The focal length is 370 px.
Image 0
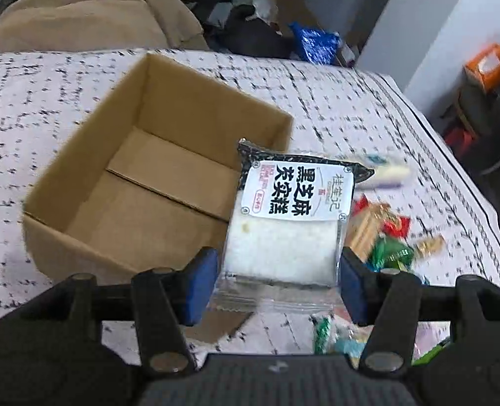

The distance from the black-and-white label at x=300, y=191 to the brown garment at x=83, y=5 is 0.685 m.
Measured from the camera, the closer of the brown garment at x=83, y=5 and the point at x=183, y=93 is the point at x=183, y=93.
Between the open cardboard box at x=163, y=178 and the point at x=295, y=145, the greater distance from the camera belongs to the point at x=295, y=145.
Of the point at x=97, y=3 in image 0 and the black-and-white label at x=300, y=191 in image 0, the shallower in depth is the black-and-white label at x=300, y=191 in image 0.
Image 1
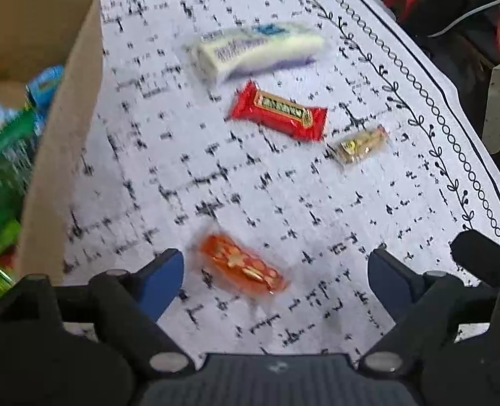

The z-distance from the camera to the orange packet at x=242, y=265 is 0.211 m.
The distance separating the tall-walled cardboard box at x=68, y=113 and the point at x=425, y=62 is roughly 0.362 m.
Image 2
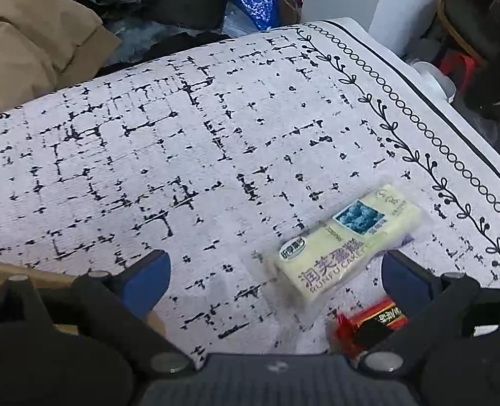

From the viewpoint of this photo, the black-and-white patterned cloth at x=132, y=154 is 0.287 m away.
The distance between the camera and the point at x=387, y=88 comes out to 0.341 m.
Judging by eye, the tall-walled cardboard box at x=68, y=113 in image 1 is 0.172 m from the camera.
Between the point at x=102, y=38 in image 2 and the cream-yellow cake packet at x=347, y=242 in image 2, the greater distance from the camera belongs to the point at x=102, y=38 in image 2.
